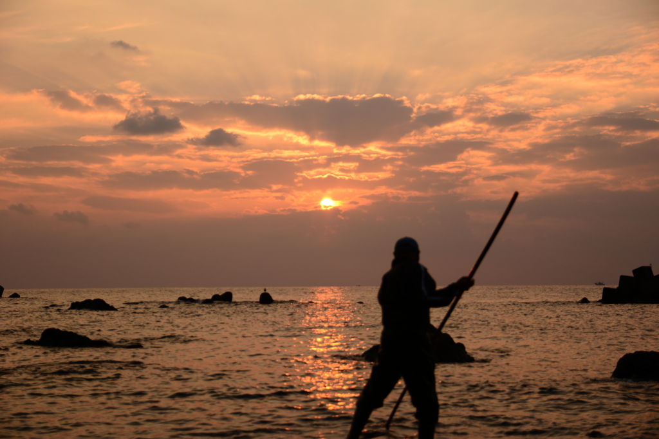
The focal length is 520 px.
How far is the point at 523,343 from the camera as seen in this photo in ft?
78.0

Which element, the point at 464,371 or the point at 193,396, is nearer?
the point at 193,396

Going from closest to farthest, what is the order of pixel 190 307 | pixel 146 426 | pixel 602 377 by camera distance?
pixel 146 426 < pixel 602 377 < pixel 190 307

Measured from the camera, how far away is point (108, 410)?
35.1 ft

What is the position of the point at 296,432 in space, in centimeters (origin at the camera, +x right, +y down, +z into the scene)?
(-59, 379, 915)

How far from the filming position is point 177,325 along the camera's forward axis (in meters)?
37.1

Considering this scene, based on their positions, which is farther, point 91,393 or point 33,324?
point 33,324

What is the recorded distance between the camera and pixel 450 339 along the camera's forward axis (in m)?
18.1

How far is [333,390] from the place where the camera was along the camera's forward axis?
1301 centimetres

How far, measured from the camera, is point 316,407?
11102 millimetres

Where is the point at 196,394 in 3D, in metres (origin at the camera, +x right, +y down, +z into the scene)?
(-3.19, 4.21, 12.38)

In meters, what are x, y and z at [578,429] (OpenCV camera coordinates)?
(4.45, 3.75, 9.22)

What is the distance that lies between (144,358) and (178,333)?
37.9 feet

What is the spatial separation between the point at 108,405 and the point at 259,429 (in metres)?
3.98

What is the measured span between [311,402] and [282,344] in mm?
13091

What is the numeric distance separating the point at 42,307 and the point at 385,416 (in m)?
70.8

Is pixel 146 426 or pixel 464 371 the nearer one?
pixel 146 426

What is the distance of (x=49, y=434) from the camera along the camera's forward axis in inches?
354

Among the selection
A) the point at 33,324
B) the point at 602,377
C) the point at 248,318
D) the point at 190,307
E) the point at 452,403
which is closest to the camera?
the point at 452,403

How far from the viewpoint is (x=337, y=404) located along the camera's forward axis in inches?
448

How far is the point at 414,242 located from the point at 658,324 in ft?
117

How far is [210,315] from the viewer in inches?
1984

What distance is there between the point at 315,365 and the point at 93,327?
932 inches
